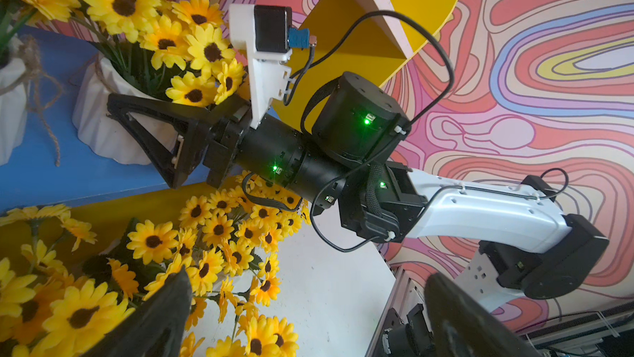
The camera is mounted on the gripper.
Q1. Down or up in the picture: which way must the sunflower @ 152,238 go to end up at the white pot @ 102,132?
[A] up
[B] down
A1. A

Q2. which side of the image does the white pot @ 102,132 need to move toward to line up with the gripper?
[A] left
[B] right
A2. B

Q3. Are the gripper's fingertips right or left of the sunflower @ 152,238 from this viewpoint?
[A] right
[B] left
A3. A

